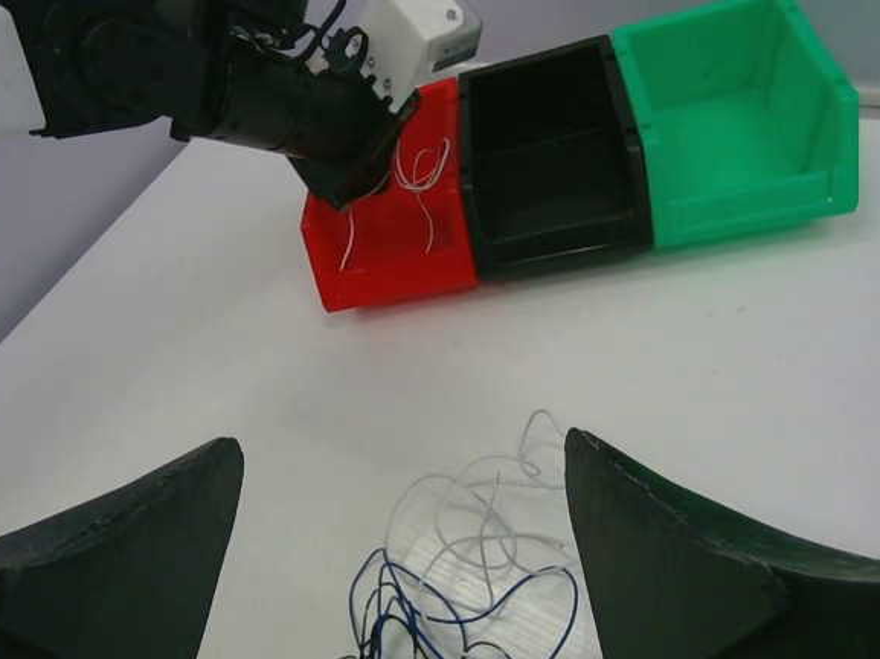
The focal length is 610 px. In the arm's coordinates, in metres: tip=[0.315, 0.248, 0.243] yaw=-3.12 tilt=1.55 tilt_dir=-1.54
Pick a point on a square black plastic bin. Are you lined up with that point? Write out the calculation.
Square black plastic bin: at (552, 167)
Where the gripper would land, going straight down: (544, 654)
Offset right in the picture ≈ 0.059 m
Offset up in the picture ≈ 0.372 m
Picture right, in the arm's axes = (cos(yaw), sin(yaw)) = (cos(-3.12), sin(-3.12)) = (-1.000, -0.022)
Picture up, in the arm's axes = (-sin(yaw), cos(yaw)) = (0.022, -1.000)
Move = offset right · picture right + offset up · picture up = 0.059 · (-1.000, -0.022) + 0.372 · (0.022, -1.000) = (-0.051, -0.373) m
New position = tip + move = (0.315, 0.248) + (-0.051, -0.373) = (0.264, -0.125) m
Length of the move = √((-0.051)² + (-0.373)²) = 0.376 m
Lined up (within 0.02 m)? 0.376 ≥ 0.02, so no
